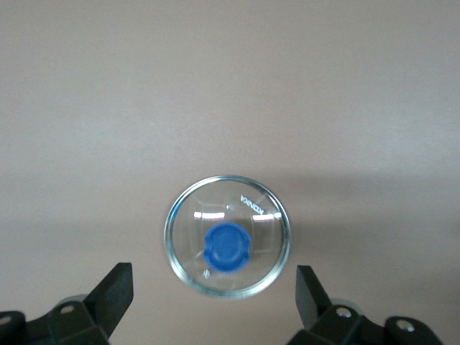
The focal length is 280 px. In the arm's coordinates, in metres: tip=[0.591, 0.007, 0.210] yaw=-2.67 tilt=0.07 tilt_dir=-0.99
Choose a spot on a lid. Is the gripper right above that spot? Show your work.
Lid: pixel (227, 230)
Where the gripper would land: (225, 226)
Gap right in the image ≈ 0.003 m
Gap up in the image ≈ -0.006 m
Image right, in the arm's axes = (cos(yaw), sin(yaw)) = (cos(-2.67), sin(-2.67)) = (-0.891, -0.454)
Image up, in the arm's axes = (-sin(yaw), cos(yaw)) = (0.454, -0.891)
Move = gap right × image right + gap up × image up = 0.003 × (-0.891, -0.454) + (-0.006) × (0.454, -0.891) = (-0.005, 0.004) m
New position = tip + move = (0.591, 0.007) + (-0.005, 0.004) = (0.586, 0.011) m
Distance to move = √((-0.005)² + 0.004²) = 0.006 m
Lined up (within 0.02 m)? 0.006 < 0.02, so yes
